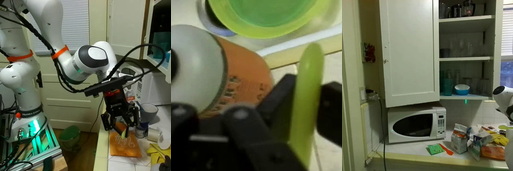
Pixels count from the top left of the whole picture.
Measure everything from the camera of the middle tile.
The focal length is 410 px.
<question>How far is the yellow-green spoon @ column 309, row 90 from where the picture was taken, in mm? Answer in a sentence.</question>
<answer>The camera sees the yellow-green spoon @ column 309, row 90 at a depth of 149 millimetres.</answer>
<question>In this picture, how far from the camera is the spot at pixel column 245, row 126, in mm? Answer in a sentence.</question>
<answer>From the lens, the spot at pixel column 245, row 126 is about 119 millimetres away.</answer>
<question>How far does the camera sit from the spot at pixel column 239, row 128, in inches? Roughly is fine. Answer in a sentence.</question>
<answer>The distance from the camera to the spot at pixel column 239, row 128 is 5 inches.</answer>
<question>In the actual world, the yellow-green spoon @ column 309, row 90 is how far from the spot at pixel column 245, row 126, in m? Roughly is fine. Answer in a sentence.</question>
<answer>Between the yellow-green spoon @ column 309, row 90 and the spot at pixel column 245, row 126, the distance is 0.04 metres.</answer>
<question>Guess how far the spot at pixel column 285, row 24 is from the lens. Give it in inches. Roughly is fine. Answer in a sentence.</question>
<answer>In camera coordinates, the spot at pixel column 285, row 24 has a depth of 20 inches.</answer>
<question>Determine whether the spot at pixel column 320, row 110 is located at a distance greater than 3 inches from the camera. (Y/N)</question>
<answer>Y</answer>
